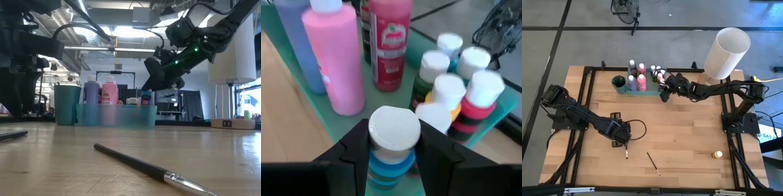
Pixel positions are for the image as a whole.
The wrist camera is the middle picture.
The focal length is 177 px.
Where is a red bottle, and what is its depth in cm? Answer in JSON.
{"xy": [388, 43], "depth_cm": 21.2}
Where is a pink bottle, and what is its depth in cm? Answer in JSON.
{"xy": [336, 60], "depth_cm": 17.4}
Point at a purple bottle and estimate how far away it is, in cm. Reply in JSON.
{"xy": [298, 38], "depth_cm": 20.3}
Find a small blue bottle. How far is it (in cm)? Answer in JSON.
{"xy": [391, 164], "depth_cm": 9.9}
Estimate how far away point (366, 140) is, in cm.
7.9
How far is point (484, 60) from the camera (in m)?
0.170
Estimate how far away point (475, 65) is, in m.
0.169
